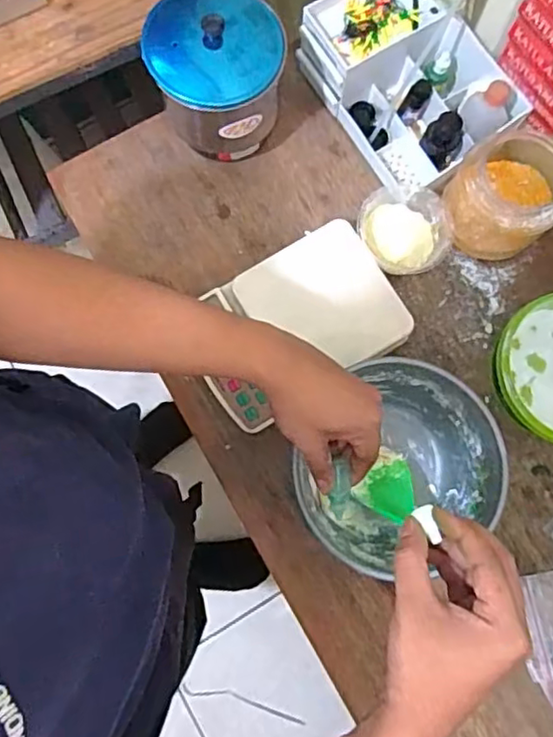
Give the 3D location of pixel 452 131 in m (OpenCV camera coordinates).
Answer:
(0.190, -0.258, 0.664)

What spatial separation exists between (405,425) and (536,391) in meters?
0.147

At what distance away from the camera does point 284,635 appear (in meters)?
1.380

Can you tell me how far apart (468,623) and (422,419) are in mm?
312

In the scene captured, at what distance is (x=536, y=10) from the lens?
1.745 feet

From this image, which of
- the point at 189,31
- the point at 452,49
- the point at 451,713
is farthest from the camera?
the point at 452,49

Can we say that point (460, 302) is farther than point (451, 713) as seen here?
Yes

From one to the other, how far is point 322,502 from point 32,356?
0.345 meters

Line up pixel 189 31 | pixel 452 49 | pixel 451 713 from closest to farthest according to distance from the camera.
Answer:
pixel 451 713 < pixel 189 31 < pixel 452 49

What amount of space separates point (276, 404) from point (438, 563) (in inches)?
6.35

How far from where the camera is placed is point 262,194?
0.728 m

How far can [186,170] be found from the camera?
72.5cm

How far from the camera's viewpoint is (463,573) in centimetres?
44.8

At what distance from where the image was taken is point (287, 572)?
0.691 metres

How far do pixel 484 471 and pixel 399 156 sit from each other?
1.213 ft

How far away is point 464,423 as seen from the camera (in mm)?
647

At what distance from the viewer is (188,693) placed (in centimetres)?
137.2

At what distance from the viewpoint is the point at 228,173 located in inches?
28.63

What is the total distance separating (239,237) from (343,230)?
125mm

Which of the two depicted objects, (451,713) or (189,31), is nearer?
(451,713)

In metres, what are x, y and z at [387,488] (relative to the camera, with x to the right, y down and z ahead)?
(0.115, 0.122, 0.669)

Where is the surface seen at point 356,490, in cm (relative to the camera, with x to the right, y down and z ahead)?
(8.3, 12.3, 66.8)
